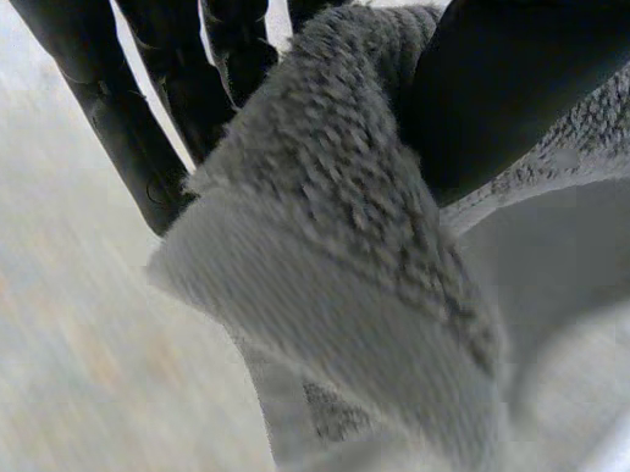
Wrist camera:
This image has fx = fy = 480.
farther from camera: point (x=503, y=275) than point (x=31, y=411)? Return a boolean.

True

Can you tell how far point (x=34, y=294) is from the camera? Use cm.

51.1 cm.

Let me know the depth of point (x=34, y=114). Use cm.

56.1 cm.

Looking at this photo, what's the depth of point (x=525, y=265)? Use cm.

61.7 cm.

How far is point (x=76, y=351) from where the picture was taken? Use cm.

50.4 cm.

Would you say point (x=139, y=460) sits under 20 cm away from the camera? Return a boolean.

False

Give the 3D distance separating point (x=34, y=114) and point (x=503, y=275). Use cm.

60.8 cm.

